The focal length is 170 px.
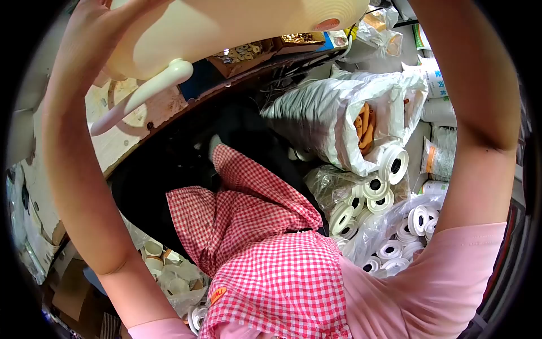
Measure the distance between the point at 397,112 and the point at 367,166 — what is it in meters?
0.261

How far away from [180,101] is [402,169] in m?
0.870

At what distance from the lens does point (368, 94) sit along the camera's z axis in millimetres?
438

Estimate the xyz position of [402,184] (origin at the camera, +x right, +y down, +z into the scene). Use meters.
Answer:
(0.757, 0.045, 0.796)

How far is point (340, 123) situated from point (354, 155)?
0.121 meters

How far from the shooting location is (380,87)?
44.0 cm

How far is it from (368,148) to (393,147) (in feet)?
0.502

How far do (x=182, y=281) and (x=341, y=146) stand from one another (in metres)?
0.945

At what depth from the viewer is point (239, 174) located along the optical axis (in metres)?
0.425

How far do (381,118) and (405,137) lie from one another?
0.694 ft

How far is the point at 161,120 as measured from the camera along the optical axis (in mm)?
268

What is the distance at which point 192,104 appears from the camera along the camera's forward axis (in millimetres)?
280

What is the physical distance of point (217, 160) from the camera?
465 millimetres

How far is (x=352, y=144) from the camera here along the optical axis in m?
0.515

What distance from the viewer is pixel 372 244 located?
0.769 metres

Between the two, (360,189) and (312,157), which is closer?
(360,189)

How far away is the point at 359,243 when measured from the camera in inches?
28.97

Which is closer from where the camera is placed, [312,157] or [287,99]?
[287,99]

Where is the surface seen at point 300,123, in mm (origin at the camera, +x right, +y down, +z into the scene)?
(124, -223, 703)

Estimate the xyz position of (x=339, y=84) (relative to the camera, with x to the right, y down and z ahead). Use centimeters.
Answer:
(26.0, -34.9, 55.6)
